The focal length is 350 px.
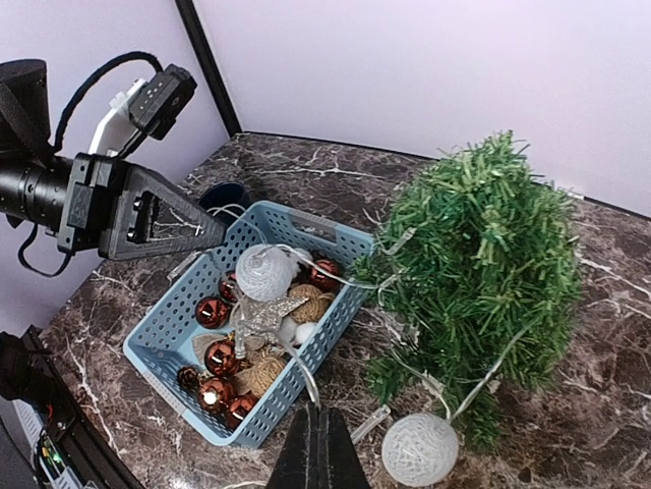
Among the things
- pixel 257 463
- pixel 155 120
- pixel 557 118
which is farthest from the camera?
pixel 557 118

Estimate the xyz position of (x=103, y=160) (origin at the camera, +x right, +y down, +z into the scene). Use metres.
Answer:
(-0.133, -0.053, 0.185)

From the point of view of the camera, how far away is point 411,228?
197mm

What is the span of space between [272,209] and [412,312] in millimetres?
325

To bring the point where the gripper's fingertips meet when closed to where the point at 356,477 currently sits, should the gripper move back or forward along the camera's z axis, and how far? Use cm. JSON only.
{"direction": "back", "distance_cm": 3.4}

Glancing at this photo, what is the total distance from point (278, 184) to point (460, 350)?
0.55 metres

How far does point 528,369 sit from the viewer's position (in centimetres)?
19.8

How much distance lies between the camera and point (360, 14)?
52.2cm

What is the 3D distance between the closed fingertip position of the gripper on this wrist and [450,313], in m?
0.11

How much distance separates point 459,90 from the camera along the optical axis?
0.53 meters

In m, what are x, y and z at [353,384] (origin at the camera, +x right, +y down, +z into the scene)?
(0.043, 0.162, 0.385)

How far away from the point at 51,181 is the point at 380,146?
0.64 m

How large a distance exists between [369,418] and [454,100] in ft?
1.72

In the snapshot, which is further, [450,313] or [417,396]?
[417,396]

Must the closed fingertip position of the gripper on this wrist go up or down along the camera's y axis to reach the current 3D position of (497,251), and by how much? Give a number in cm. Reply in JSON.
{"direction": "up", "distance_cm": 4.9}

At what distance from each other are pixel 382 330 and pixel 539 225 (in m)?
0.30

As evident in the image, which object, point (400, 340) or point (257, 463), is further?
point (400, 340)

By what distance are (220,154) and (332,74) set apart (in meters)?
0.35

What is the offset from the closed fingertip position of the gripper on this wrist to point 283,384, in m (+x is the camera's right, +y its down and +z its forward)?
(-0.034, 0.089, 0.241)

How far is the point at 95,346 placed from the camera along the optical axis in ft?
1.64

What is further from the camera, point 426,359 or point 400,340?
point 400,340

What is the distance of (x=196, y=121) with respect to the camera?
2.726 feet

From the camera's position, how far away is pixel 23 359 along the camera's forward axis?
38.1 centimetres

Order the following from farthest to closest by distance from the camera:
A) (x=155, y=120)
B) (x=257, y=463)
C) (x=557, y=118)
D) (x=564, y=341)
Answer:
1. (x=557, y=118)
2. (x=257, y=463)
3. (x=155, y=120)
4. (x=564, y=341)

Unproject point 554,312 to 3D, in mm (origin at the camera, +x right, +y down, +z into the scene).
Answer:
(136, 38, 165)

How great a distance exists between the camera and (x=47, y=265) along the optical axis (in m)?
0.58

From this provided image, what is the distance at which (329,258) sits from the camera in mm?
499
